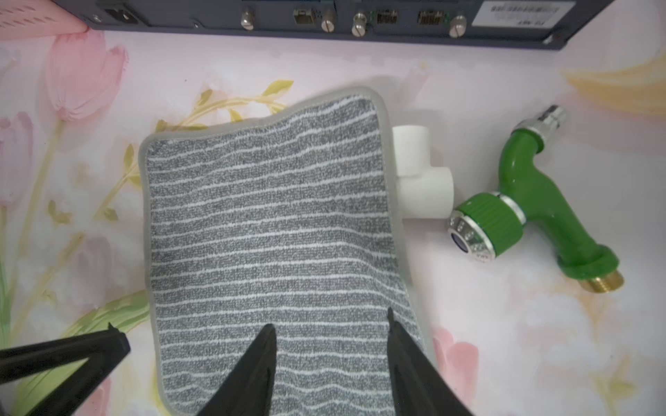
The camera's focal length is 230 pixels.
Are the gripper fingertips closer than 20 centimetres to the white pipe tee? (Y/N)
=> Y.
